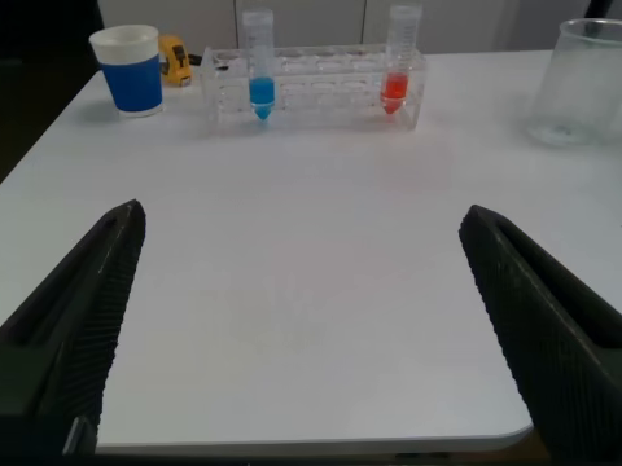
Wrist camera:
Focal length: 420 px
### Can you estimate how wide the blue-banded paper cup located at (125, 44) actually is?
6.2 cm.

